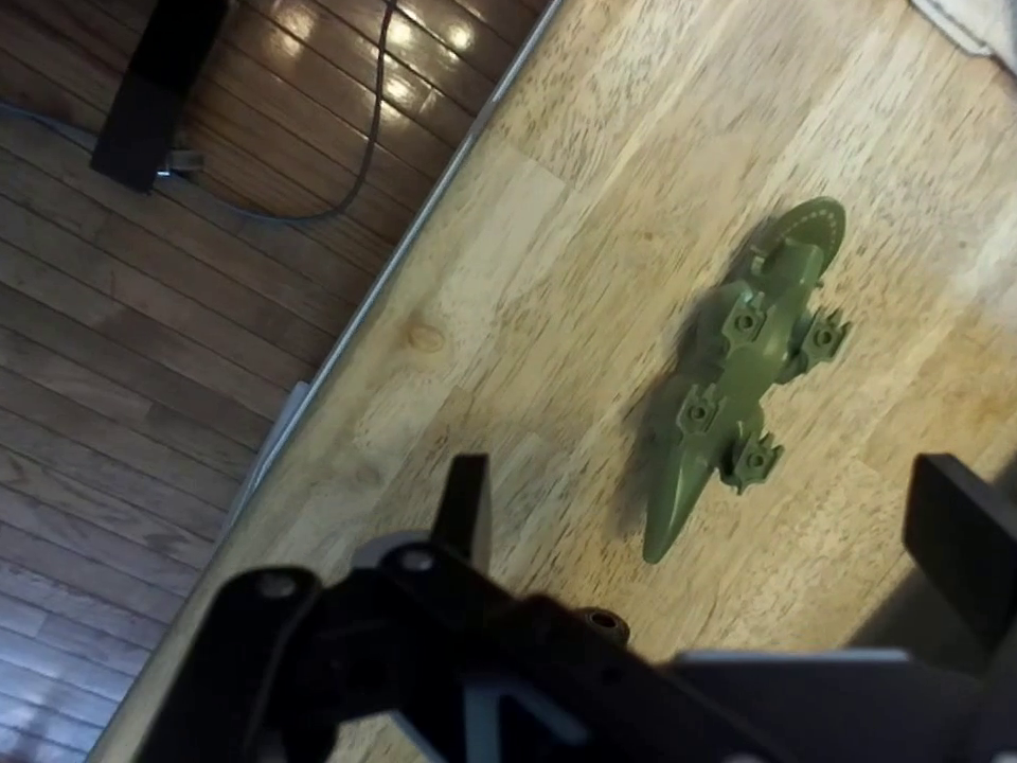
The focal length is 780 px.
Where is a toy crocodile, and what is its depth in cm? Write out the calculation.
Location: (760, 340)
Endpoints: (644, 557), (837, 204)
Apparent span = √((837 - 644)² + (557 - 204)²) = 402 px
True span ≈ 16.5 cm
Depth = focal length × true span / apparent span = 780 × 16.5 / 402 = 32.0 cm
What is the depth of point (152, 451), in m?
1.25
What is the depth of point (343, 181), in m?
1.18
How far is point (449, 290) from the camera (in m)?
0.33
